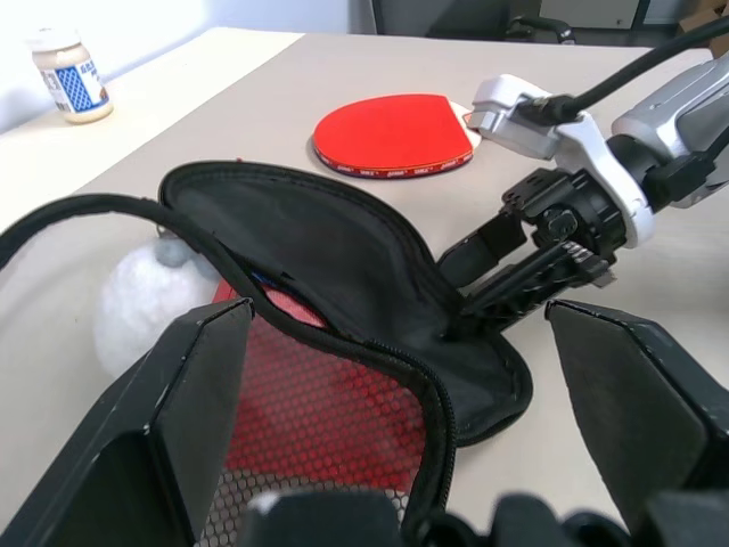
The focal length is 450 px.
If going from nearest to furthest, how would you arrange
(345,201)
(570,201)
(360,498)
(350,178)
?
1. (360,498)
2. (570,201)
3. (345,201)
4. (350,178)

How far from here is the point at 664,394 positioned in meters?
0.065

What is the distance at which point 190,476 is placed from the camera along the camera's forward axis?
0.217ft

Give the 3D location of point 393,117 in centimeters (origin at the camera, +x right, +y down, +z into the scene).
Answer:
(3.0, -16.9, 48.4)

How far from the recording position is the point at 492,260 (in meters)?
0.269

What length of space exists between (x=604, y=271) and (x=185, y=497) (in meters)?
0.202

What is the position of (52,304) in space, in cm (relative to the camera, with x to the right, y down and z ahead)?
(-22.3, 2.2, 31.5)

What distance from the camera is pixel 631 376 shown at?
0.072 m

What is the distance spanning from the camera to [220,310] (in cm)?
8.6

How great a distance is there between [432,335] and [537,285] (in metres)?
0.066

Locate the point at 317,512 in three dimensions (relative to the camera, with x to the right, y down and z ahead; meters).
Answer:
(-0.005, 0.027, 0.049)

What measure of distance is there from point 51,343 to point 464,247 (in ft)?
0.899

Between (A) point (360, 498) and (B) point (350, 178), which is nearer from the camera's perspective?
(A) point (360, 498)

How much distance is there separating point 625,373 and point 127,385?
0.079 m

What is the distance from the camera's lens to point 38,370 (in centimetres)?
27.4

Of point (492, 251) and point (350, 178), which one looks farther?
point (350, 178)

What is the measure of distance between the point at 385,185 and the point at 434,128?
104mm

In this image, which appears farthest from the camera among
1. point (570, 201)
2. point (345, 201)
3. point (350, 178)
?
point (350, 178)

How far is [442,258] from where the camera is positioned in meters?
0.287

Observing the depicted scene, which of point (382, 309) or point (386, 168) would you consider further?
point (386, 168)

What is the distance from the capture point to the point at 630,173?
8.62 inches

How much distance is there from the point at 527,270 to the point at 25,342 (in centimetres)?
31.7

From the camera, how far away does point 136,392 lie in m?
0.063
